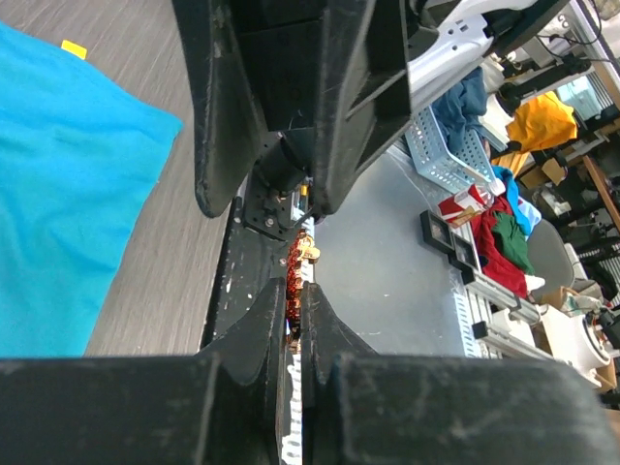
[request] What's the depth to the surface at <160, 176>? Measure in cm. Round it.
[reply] ~48 centimetres
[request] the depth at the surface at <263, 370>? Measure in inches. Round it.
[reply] ~3 inches
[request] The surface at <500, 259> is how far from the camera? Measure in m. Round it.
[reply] ~1.17 metres
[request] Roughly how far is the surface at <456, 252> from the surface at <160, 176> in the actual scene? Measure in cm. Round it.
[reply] ~59 centimetres
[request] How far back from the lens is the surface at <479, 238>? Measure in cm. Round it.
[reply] ~118 centimetres
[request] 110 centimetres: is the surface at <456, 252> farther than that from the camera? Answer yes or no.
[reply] no
